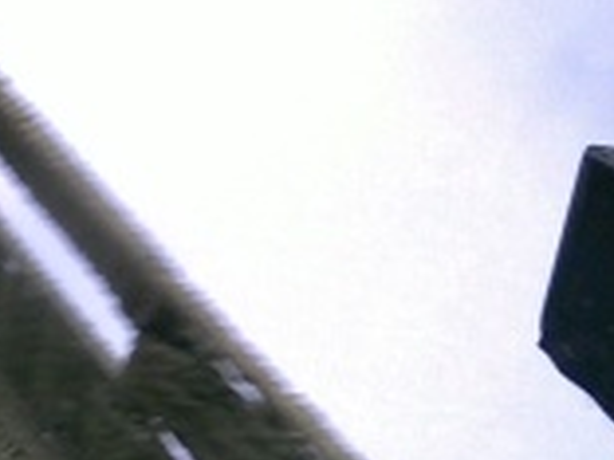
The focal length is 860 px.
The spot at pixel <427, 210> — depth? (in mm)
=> 391mm from the camera.
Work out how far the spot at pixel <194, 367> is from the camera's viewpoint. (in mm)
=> Around 175mm.
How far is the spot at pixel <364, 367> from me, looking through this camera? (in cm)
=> It's roughly 32.5cm from the lens.
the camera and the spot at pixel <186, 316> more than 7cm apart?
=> Yes
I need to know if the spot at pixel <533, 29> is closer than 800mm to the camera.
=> Yes
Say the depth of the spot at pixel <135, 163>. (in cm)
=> 34.3cm from the camera.
